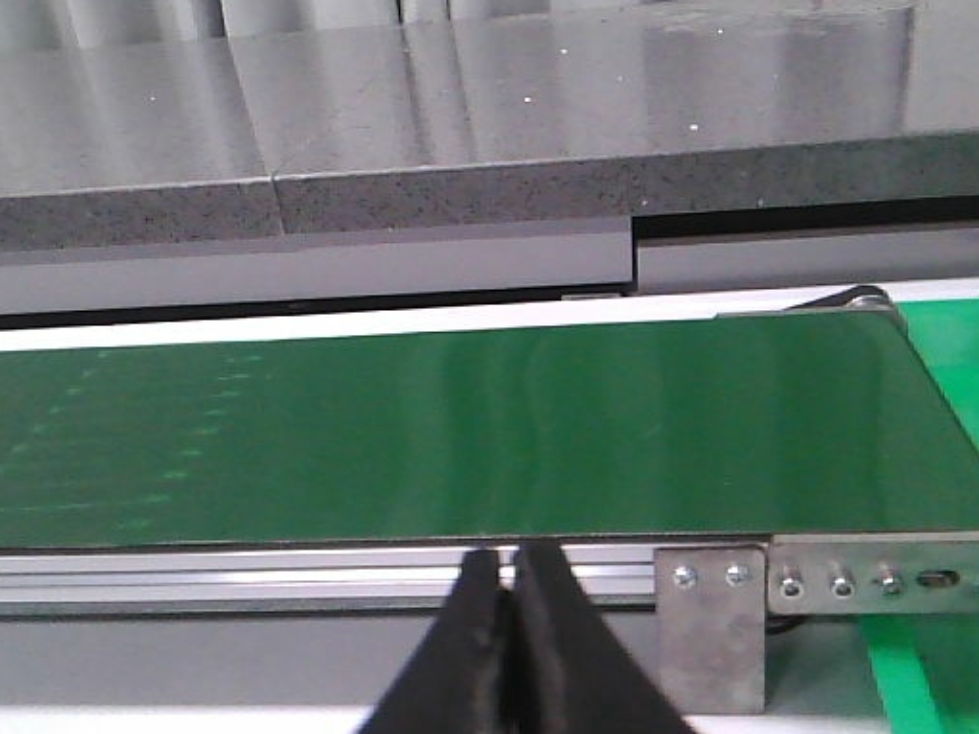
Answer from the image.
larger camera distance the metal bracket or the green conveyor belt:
The green conveyor belt.
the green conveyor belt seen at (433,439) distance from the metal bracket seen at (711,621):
5 inches.
